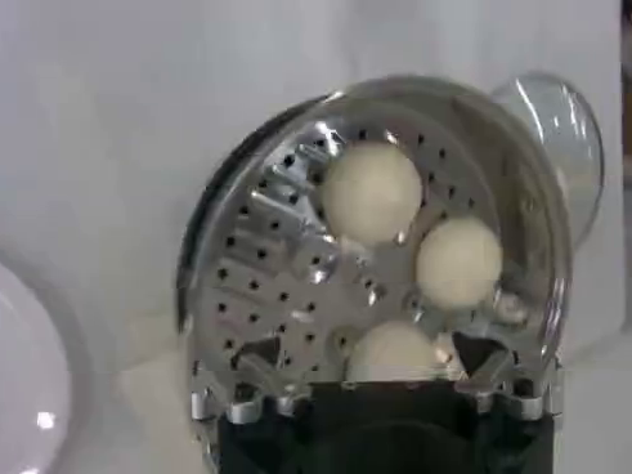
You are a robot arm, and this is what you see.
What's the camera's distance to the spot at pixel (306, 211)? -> 31.4 cm.
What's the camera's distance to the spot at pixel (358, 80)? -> 47.3 cm.
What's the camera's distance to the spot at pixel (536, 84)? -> 55.0 cm.
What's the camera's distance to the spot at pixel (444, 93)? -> 25.9 cm.
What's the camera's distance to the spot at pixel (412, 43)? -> 49.0 cm.
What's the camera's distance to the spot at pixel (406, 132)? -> 33.1 cm.
